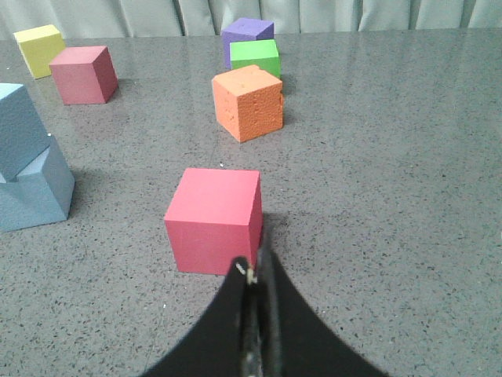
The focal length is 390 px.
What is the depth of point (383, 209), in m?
0.35
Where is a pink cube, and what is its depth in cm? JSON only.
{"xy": [213, 219], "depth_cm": 27.2}
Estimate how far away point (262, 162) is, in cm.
41.8
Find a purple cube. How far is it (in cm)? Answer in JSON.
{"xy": [246, 29], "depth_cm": 57.4}
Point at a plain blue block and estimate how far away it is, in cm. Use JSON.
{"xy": [23, 133], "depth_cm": 32.9}
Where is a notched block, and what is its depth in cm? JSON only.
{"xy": [246, 93], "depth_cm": 41.6}
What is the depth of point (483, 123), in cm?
44.8
